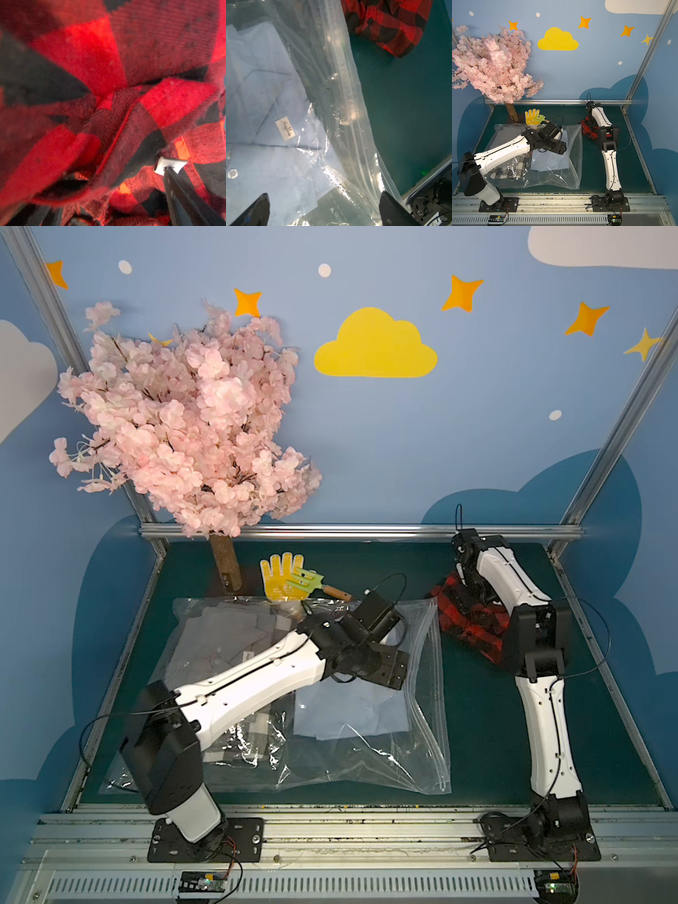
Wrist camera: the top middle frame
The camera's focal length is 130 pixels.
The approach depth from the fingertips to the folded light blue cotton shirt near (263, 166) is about 0.069 m.
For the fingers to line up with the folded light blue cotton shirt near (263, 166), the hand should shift 0.090 m to the left.
